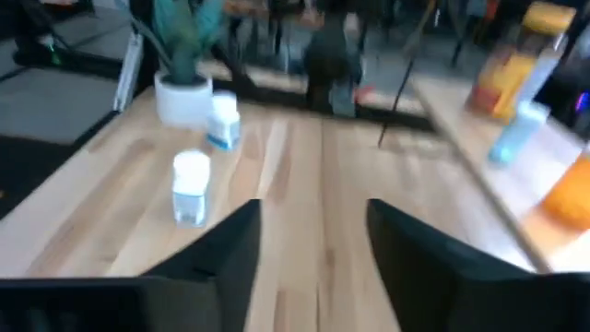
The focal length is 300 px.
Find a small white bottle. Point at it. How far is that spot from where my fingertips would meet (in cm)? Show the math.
Where the fingertips would meet: at (321, 215), depth ≈ 10.9 cm
Small white bottle: at (191, 160), depth ≈ 34.4 cm
Forward = object depth − fingertip depth = 34.4 − 10.9 = 23.5 cm
Right of the fingertips ≈ -12.6 cm
Down from the fingertips ≈ -2.3 cm
Straight-line distance = √(forward² + right² + down²) = √(23.5² + (-12.6)² + (-2.3)²) = 26.8 cm
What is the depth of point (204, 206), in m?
0.365
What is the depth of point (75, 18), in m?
3.369
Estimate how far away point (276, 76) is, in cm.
78.4
